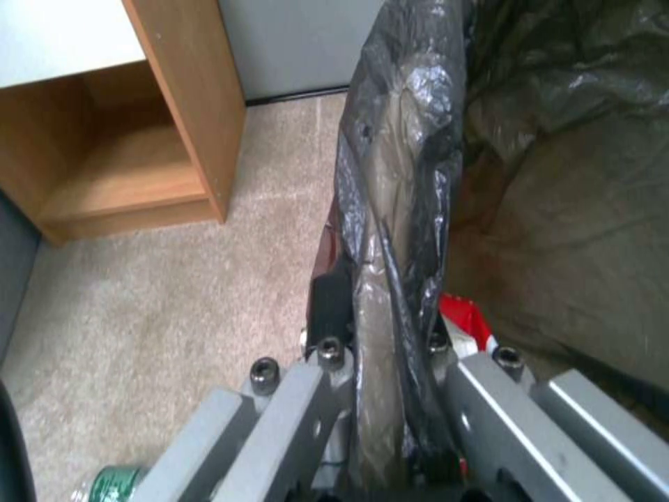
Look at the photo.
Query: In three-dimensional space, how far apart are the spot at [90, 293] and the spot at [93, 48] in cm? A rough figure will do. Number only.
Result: 39
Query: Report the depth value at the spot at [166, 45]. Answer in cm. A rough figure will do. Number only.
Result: 56
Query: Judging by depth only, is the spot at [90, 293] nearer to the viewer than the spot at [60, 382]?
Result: No
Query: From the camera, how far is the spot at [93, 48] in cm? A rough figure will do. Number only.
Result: 48
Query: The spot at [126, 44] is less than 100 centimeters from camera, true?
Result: Yes
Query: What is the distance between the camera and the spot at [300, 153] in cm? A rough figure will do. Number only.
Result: 83
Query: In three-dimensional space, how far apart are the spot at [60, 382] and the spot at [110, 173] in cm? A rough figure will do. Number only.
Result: 36
